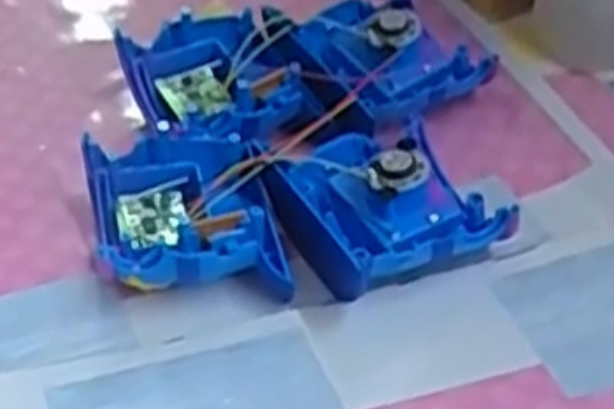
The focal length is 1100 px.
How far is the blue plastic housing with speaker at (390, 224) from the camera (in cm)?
48.2
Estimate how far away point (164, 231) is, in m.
0.465
